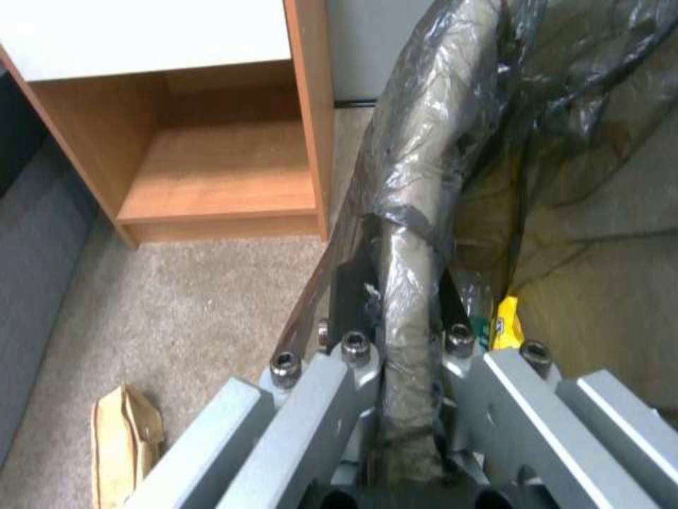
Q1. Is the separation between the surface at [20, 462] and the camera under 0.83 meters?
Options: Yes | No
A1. Yes

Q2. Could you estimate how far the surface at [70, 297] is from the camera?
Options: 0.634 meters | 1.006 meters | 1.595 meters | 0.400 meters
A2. 0.634 meters

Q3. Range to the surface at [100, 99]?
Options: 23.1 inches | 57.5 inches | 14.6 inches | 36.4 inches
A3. 23.1 inches

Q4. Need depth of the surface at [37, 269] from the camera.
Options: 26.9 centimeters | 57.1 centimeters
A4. 57.1 centimeters

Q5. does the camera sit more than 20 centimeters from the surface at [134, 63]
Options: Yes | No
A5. Yes

